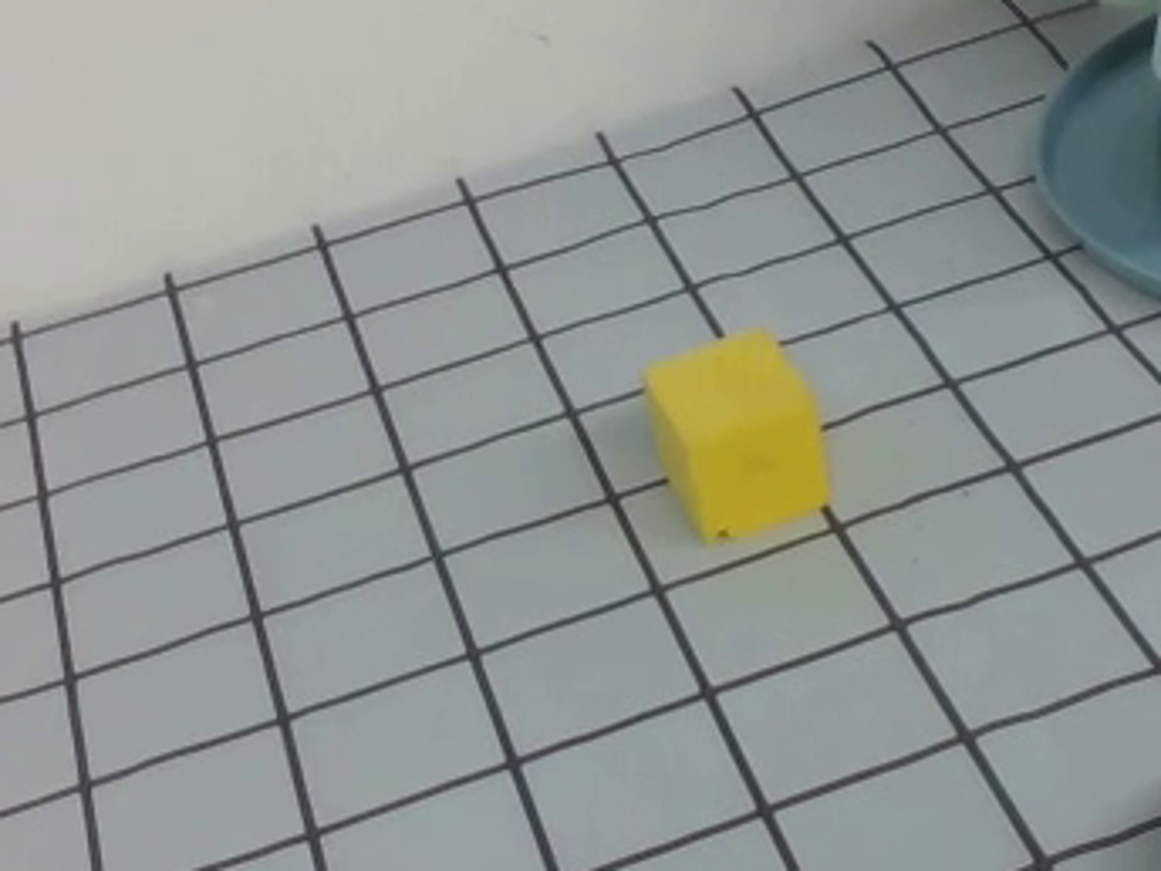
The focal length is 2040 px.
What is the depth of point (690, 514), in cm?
51.7
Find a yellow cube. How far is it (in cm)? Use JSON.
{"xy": [734, 406], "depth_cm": 49.7}
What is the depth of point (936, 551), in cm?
50.0
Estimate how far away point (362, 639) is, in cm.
50.9
